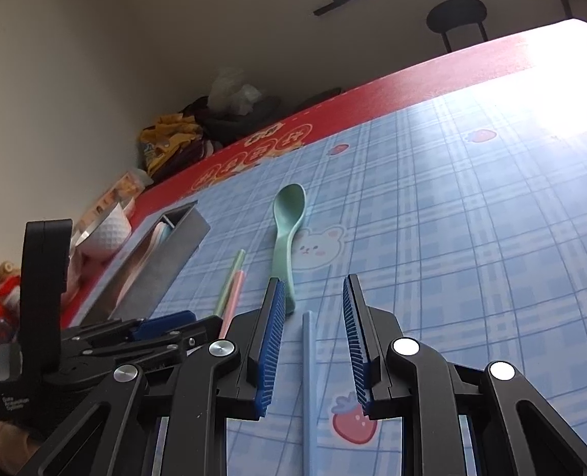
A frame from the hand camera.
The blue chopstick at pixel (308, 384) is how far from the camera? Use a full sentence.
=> The camera sees the blue chopstick at pixel (308, 384) at a depth of 16.3 centimeters.
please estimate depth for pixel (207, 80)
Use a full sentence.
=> Relative to the camera, pixel (207, 80) sits at a depth of 132.6 centimeters.
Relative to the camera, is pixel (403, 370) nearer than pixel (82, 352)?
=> yes
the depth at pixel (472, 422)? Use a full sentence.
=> The distance from the camera to pixel (472, 422) is 6.2 centimeters.
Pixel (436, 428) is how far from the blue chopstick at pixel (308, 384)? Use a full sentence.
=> The blue chopstick at pixel (308, 384) and pixel (436, 428) are 12.2 centimeters apart.
